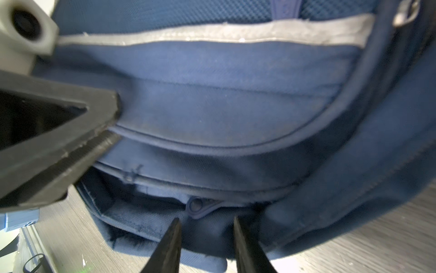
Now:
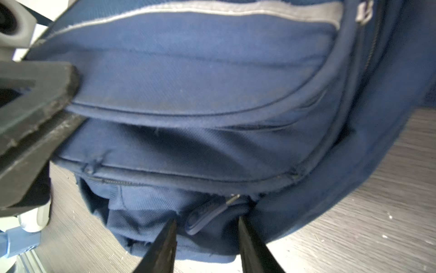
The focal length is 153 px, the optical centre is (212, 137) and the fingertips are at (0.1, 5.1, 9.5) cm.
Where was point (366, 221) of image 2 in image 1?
[421, 248]
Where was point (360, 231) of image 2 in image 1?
[408, 260]
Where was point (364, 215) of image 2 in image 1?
[417, 239]
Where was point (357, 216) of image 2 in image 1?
[407, 240]
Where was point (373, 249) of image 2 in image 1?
out of view
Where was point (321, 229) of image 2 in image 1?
[350, 249]
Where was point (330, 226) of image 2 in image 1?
[364, 247]
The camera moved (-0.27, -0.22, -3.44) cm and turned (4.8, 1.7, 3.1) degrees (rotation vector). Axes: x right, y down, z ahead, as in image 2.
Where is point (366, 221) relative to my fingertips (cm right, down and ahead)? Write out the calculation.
Same point in image 1: (421, 248)
Lens distortion: small
With the camera's turn undone = (421, 248) rotated by (-4.8, -1.7, -3.1) degrees = (427, 252)
Shift in x = 427 - 366 = 61 px
Pixels from centre = 427 - 212 = 215 px
Depth = (focal length * move right - pixels from centre * move ahead) / shift = (153 * (-0.27) - 215 * (-3.44)) / 61 = (-41.31 - (-739.6)) / 61 = 698.29 / 61 = 11.4 cm
Right of the camera ≈ 11.6 cm
Down from the camera ≈ 5.8 cm
From the fingertips = (right, down, depth) - fingertips = (11.6, 5.8, 11.4) - (0.1, 5.1, 9.5) = (11.5, 0.7, 1.9) cm
Between the fingers? no
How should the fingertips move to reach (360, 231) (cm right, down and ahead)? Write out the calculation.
Same point in image 1: (408, 260)
Lens distortion: small
With the camera's turn undone = (408, 260) rotated by (-4.8, -1.7, -3.1) degrees = (416, 266)
Shift in x = 416 - 360 = 56 px
Pixels from centre = 416 - 212 = 204 px
Depth = (focal length * move right - pixels from centre * move ahead) / shift = (153 * (-0.27) - 204 * (-3.44)) / 56 = (-41.31 - (-701.76)) / 56 = 660.45 / 56 = 11.8 cm
Right of the camera ≈ 11.5 cm
Down from the camera ≈ 6.8 cm
From the fingertips = (right, down, depth) - fingertips = (11.5, 6.8, 11.8) - (0.1, 5.1, 9.5) = (11.4, 1.7, 2.3) cm
Between the fingers? no
